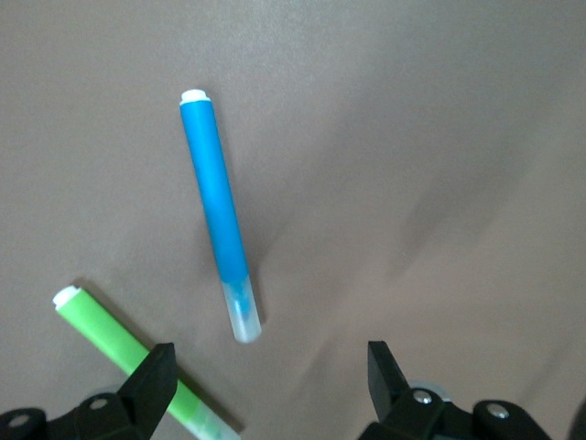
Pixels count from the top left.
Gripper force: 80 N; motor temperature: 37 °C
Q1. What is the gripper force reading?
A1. 80 N

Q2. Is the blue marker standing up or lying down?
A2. Lying down

Q3. What is the depth value of the point at (343,152)? Report lengths in m. Format: JSON
A3. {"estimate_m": 0.191}

Q4. The blue marker at pixel (218,214) is how far from the point at (33,31)? Report lengths in m. Format: JSON
A4. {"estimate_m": 0.122}

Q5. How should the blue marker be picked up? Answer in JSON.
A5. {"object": "blue marker", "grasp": "across the middle of the barrel", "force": "gentle", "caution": "it may roll if nudged"}

Q6. Kindly provide the distance between the point at (78,16) and the point at (239,65). Report lengths in m. Format: JSON
A6. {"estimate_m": 0.078}

Q7. Tell me the distance between the camera and the blue marker at pixel (218,214). Report lengths in m. Format: JSON
A7. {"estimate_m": 0.174}

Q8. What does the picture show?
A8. Two markers, one blue and one green, lie on a plain greyish surface, with black gripper parts along the bottom edge.

